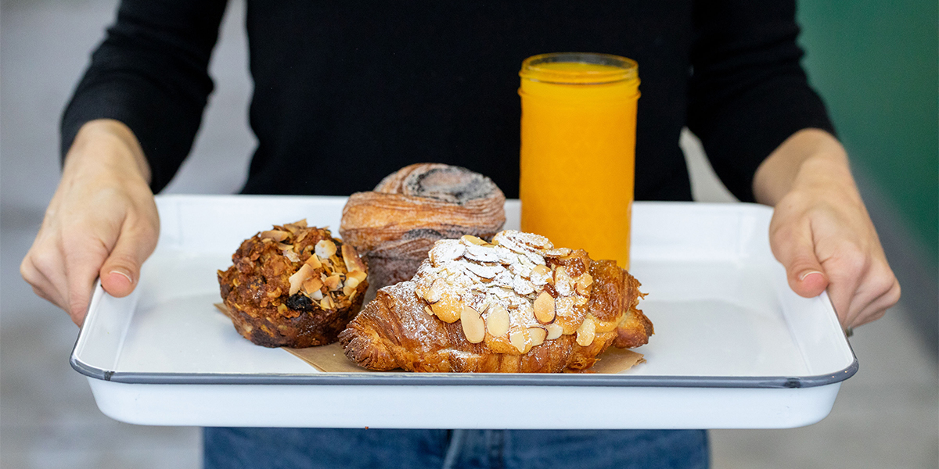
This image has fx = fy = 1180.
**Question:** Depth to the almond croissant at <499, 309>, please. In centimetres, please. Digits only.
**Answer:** 60.2

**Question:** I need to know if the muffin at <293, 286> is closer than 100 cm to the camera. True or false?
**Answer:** true

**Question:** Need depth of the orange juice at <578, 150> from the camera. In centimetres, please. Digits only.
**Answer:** 70.5

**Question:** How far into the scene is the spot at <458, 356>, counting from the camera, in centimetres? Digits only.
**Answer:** 59.8

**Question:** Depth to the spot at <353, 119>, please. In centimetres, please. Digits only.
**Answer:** 86.1

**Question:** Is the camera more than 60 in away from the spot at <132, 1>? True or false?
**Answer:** false

